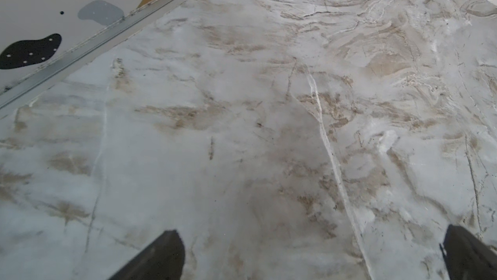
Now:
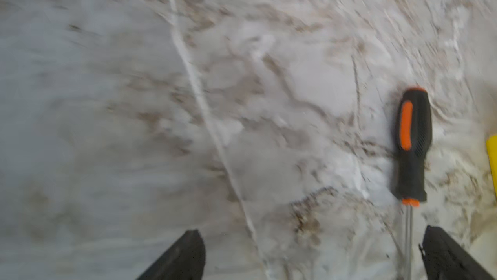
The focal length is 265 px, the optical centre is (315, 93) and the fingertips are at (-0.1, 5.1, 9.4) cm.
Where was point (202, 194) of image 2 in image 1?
[345, 278]
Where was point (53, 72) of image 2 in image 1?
[246, 159]
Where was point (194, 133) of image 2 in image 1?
[337, 218]
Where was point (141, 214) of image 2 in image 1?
out of view
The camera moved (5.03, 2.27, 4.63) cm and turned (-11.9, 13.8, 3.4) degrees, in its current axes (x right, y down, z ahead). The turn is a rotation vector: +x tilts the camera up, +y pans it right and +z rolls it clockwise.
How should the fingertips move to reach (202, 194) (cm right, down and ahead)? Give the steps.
Same point in image 1: (345, 278)
Lens distortion: small
Without the rotation = (345, 278) rotated by (11.9, -13.8, -3.4) degrees = (289, 205)
Parallax in x = 289 - 202 = 87 px
Pixels from centre = 289 - 315 = -26 px
Depth = (focal length × move right - pixels from centre × move ahead) / parallax = (265 × 5.03 - (-26) × 4.63) / 87 = (1332.95 - (-120.38)) / 87 = 1453.33 / 87 = 16.7 cm
Right of the camera ≈ -7.2 cm
Down from the camera ≈ 5.9 cm
From the fingertips = (right, down, depth) - fingertips = (-7.2, 5.9, 16.7) - (-0.1, 5.1, 9.4) = (-7.1, 0.8, 7.3) cm
Is that point where the fingertips would close? no
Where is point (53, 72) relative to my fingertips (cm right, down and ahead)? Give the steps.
Same point in image 1: (246, 159)
Lens distortion: small
Without the rotation = (246, 159) rotated by (11.9, -13.8, -3.4) degrees = (178, 112)
Parallax in x = 178 - 53 = 125 px
Pixels from centre = 178 - 315 = -137 px
Depth = (focal length × move right - pixels from centre × move ahead) / parallax = (265 × 5.03 - (-137) × 4.63) / 125 = (1332.95 - (-634.31)) / 125 = 1967.26 / 125 = 15.7 cm
Right of the camera = (x - centre x) × depth / focal length = (53 - 315) × 15.7 / 265 = -15.5 cm
Down from the camera = (y - centre y) × depth / focal length = (72 - 93) × 15.7 / 265 = -1.2 cm
From the fingertips = (right, down, depth) - fingertips = (-15.5, -1.2, 15.7) - (-0.1, 5.1, 9.4) = (-15.4, -6.3, 6.3) cm
Is that point where the fingertips would close? no
